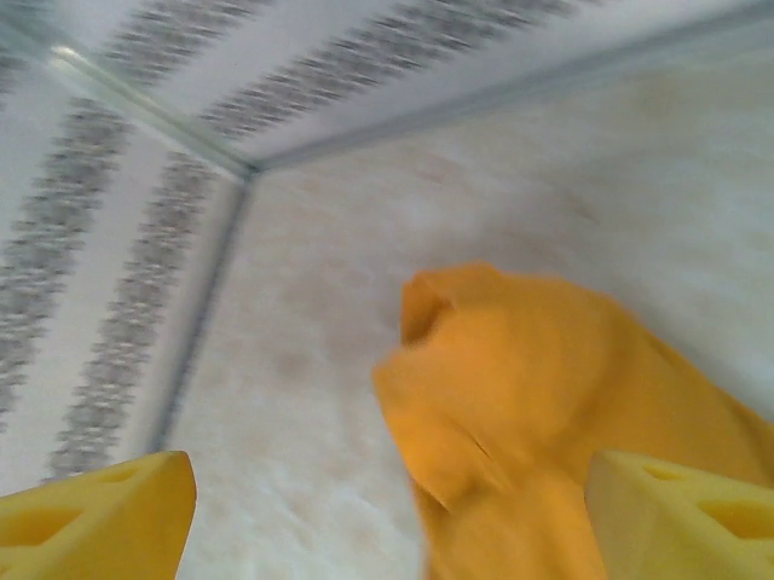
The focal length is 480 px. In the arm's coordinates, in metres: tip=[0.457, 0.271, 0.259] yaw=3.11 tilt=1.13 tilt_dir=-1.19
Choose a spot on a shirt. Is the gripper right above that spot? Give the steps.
Shirt: at (544, 400)
Going straight down, the gripper lands at: (684, 530)
Offset right in the picture ≈ -0.033 m
Offset up in the picture ≈ 0.060 m
Picture right, in the arm's axes = (cos(yaw), sin(yaw)) = (cos(3.11), sin(3.11)) = (-1.000, 0.032)
Picture up, in the arm's axes = (-sin(yaw), cos(yaw)) = (-0.032, -1.000)
Move = offset right × picture right + offset up × picture up = -0.033 × (-1.000, 0.032) + 0.060 × (-0.032, -1.000) = (0.031, -0.061) m
Goal = tip + move = (0.457, 0.271) + (0.031, -0.061) = (0.488, 0.210) m
Distance to move = √(0.031² + (-0.061)²) = 0.068 m
Lined up (within 0.02 m)? 0.068 ≥ 0.02, so no
